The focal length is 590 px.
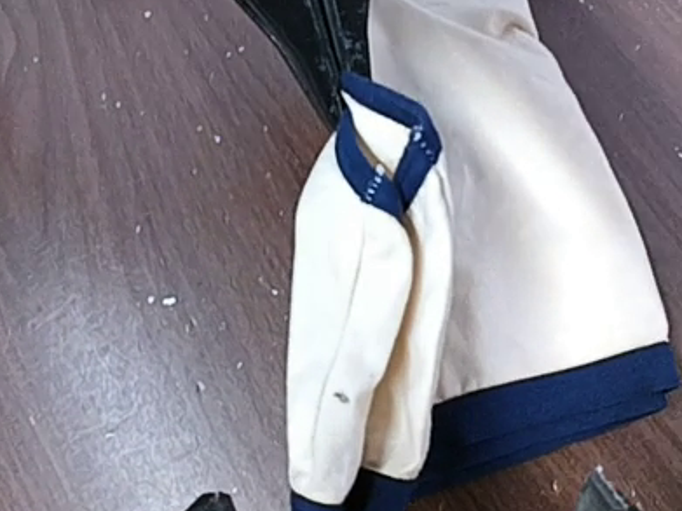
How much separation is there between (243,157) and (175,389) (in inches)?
3.49

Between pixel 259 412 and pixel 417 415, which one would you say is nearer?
pixel 417 415

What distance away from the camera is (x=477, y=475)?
0.560 ft

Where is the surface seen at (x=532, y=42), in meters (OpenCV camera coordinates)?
(0.075, -0.083, 0.213)

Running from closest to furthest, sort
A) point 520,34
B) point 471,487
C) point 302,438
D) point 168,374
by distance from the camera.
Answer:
1. point 302,438
2. point 471,487
3. point 168,374
4. point 520,34

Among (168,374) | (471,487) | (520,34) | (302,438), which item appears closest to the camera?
(302,438)

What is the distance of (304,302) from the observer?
0.151m

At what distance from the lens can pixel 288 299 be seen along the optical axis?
0.198 meters

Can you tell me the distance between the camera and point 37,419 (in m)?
0.192

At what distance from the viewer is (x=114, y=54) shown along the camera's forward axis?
0.249 meters

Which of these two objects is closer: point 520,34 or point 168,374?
point 168,374

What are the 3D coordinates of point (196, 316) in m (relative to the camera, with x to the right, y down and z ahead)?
(-0.050, 0.021, 0.199)

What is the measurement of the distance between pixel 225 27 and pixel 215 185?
0.263 feet

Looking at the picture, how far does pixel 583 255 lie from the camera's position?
0.600 ft

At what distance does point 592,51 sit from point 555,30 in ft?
0.060

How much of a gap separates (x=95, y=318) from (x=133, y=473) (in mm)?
57

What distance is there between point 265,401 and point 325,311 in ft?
0.185

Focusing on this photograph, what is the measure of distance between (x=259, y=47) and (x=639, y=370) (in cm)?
19.4

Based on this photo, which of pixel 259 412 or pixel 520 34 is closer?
pixel 259 412

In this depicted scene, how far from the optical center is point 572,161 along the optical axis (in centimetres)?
19.1

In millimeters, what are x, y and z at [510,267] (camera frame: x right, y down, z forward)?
(55, 4, 188)

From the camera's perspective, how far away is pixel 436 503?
6.67 inches

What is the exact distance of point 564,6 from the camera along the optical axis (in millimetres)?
231
